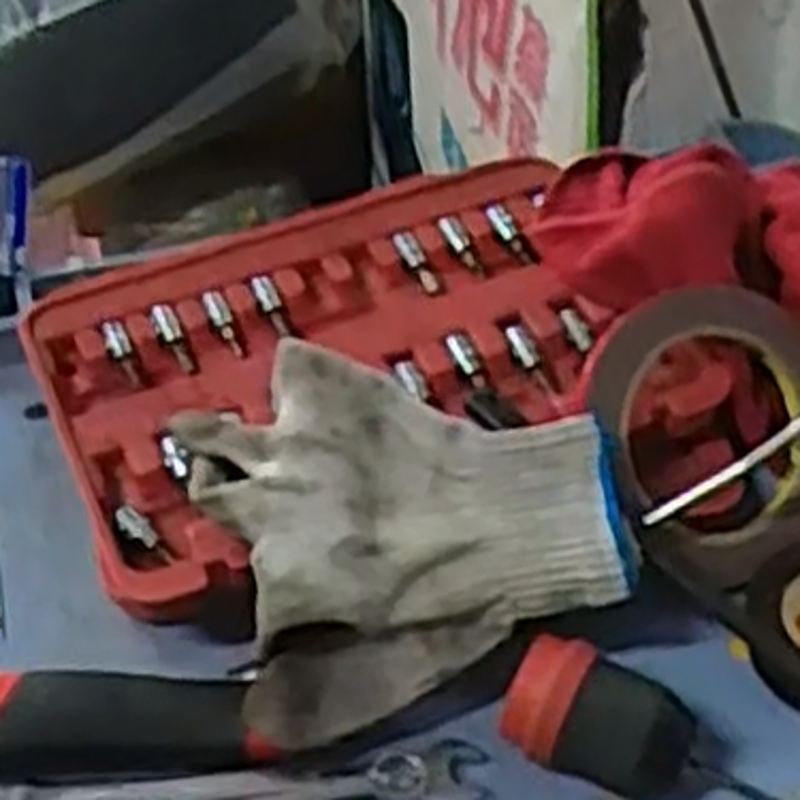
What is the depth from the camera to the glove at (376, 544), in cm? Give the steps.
Edge pixels: (246, 694), (638, 573)
Real span across the view ≈ 14.6 cm
Apparent span = √((638 - 246)² + (694 - 573)²) = 410 px
Focal length ≈ 1540 px
Distance = focal length × real span / apparent span = 1540 × 14.6 / 410 = 54.8 cm
